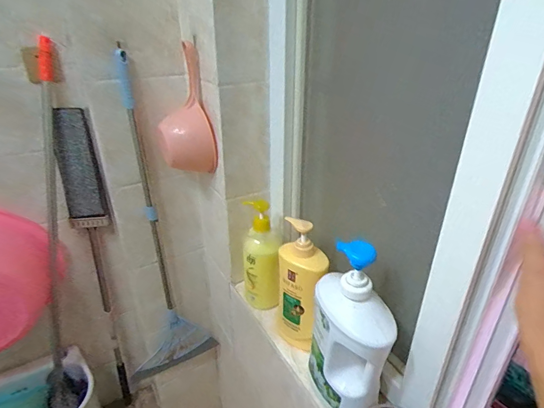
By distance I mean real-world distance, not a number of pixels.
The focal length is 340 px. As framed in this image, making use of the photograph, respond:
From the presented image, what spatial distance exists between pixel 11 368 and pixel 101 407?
0.41 meters

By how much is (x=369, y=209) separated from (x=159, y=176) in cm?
52.6

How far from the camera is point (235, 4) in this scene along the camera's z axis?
1.890 ft

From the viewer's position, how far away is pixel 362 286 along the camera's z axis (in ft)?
1.51

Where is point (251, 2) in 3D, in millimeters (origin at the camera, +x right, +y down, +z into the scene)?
(-35, -344, 587)

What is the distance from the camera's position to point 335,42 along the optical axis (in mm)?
581

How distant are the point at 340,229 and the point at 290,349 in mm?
258

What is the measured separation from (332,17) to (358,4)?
0.05m

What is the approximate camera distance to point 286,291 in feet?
2.02

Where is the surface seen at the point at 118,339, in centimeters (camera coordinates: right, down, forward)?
(-65.1, 57.7, 146.0)

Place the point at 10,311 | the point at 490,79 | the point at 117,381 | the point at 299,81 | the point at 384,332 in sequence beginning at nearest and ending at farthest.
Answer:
the point at 490,79, the point at 384,332, the point at 299,81, the point at 10,311, the point at 117,381

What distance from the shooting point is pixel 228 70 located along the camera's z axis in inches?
24.33

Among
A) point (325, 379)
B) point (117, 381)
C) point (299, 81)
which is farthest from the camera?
point (117, 381)

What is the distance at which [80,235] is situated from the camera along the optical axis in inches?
49.34

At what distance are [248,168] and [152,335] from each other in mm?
668

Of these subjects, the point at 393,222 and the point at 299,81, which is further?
the point at 393,222

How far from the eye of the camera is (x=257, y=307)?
75.8cm

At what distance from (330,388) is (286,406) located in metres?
0.85

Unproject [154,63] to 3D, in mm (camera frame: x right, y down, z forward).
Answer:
(-269, -322, 789)

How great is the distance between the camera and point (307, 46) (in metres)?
0.57

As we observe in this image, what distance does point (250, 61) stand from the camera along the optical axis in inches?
24.94

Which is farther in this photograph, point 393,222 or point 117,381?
point 117,381

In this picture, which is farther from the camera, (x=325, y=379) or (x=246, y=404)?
(x=246, y=404)
